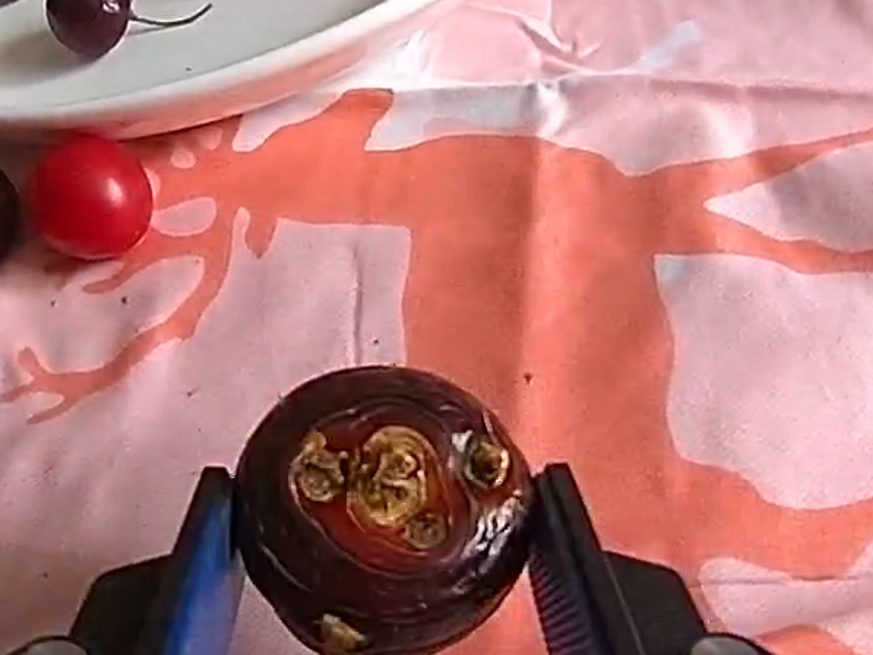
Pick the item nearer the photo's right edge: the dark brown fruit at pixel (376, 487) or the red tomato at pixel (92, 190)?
The dark brown fruit.
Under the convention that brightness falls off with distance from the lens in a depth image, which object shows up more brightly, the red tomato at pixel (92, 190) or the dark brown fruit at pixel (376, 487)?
The dark brown fruit.
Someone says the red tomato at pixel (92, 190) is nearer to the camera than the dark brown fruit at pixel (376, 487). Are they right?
No.
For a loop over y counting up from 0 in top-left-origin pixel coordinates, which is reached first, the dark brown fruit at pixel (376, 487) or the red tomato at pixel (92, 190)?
The red tomato.
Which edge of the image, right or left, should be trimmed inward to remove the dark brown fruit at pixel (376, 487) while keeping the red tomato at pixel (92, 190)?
Right.
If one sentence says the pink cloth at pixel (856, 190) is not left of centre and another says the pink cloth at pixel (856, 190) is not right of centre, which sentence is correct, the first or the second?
The first.
